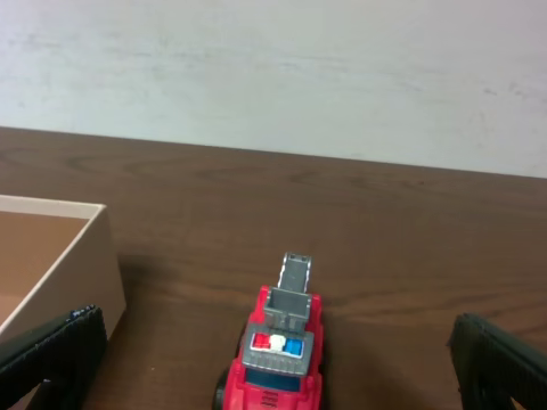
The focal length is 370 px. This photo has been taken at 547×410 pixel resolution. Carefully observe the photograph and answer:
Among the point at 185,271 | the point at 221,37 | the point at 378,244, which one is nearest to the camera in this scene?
the point at 185,271

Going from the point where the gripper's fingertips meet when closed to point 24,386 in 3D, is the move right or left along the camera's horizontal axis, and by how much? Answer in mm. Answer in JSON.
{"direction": "left", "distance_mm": 47}

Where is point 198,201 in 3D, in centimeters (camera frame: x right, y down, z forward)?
(-9.4, -0.5, 47.0)

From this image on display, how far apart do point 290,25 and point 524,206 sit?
415 millimetres

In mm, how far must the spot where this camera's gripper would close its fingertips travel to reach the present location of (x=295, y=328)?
125

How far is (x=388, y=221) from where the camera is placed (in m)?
0.461

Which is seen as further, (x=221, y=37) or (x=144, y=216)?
(x=221, y=37)

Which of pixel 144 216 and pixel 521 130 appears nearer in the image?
pixel 144 216

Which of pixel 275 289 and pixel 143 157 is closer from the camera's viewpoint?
pixel 275 289

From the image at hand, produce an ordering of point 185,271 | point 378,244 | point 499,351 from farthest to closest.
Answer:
point 378,244 > point 185,271 > point 499,351

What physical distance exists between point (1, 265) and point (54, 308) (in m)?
0.130

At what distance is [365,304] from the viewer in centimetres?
33.8

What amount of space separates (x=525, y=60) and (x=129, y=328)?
59.4 centimetres

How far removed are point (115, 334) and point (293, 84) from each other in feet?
1.318

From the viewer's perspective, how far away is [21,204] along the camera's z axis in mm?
267

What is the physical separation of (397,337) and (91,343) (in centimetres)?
27.3

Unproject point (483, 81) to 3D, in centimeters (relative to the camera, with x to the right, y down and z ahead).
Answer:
(30.2, -17.8, 52.5)

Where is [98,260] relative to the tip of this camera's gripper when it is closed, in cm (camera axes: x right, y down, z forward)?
(-12.4, 0.5, 16.7)

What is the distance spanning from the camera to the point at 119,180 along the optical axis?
502 mm

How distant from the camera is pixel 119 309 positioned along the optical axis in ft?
0.991

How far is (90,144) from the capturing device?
0.595 metres

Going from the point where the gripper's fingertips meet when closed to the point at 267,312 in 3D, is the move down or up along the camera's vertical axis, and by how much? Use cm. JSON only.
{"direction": "down", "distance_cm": 2.7}

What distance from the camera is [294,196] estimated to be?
498mm

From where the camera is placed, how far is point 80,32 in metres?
0.528

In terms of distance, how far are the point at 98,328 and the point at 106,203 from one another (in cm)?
38.9

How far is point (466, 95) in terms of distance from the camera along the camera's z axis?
0.536 meters

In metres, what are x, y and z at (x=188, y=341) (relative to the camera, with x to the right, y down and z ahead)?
(-0.067, 0.108, 0.293)
